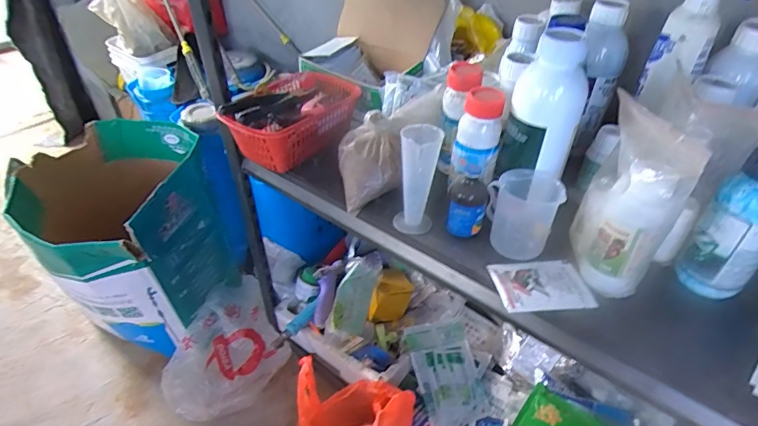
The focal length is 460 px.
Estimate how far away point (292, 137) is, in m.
0.712
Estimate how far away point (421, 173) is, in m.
0.578
